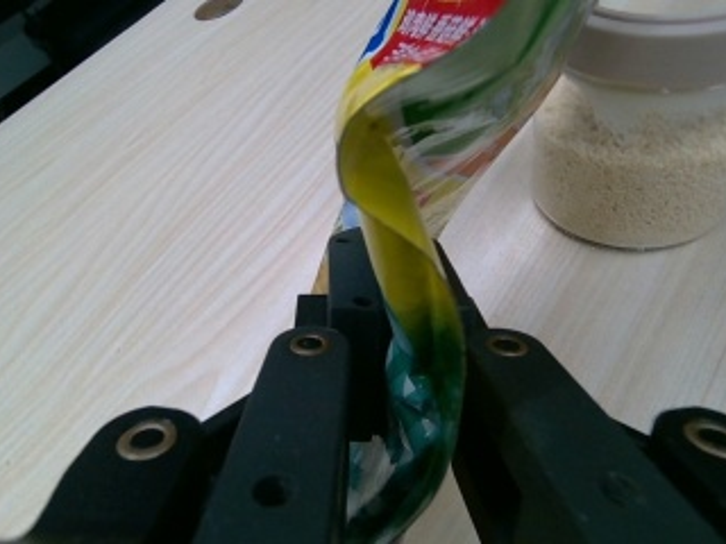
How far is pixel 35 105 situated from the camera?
0.42m

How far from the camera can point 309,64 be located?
0.34 m

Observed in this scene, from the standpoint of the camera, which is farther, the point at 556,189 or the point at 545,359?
the point at 556,189

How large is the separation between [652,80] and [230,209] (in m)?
0.21

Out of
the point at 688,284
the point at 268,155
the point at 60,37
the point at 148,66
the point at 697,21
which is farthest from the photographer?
the point at 60,37

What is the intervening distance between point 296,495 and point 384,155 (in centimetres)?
4.7

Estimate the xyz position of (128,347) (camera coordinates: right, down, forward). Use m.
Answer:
(-0.113, 0.037, 0.233)

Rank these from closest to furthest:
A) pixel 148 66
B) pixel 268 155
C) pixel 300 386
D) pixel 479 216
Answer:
pixel 300 386
pixel 479 216
pixel 268 155
pixel 148 66

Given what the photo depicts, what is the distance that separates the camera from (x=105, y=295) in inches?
10.15

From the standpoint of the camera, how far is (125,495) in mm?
52

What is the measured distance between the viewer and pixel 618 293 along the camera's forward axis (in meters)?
0.19

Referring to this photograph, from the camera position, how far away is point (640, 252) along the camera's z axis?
19.9 cm

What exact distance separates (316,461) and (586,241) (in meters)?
0.19

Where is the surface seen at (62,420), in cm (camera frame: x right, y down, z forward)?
(-13.6, 6.7, 21.7)

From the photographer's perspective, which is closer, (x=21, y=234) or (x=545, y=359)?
(x=545, y=359)

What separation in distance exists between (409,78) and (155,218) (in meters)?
0.25

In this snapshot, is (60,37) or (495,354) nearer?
(495,354)

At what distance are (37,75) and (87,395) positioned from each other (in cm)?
149.4

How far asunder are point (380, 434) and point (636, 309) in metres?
0.14

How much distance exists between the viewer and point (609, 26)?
138 mm

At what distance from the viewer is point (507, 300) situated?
201 millimetres

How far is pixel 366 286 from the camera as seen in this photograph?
89 millimetres

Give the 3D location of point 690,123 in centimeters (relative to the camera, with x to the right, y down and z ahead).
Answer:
(10.1, -4.6, 15.3)
